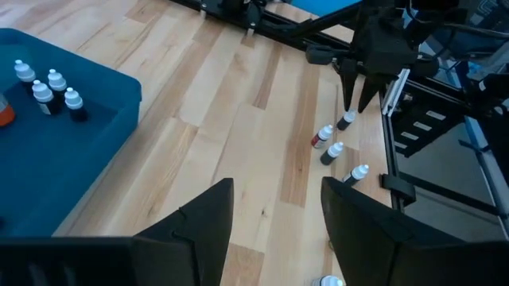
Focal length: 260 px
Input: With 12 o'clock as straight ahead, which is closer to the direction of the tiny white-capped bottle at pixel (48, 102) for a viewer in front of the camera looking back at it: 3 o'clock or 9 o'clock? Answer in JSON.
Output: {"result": "3 o'clock"}
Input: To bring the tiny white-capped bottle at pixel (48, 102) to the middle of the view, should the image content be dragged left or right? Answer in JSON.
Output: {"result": "right"}
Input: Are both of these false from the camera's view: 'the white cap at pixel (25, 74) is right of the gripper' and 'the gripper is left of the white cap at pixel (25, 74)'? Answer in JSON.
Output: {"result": "yes"}
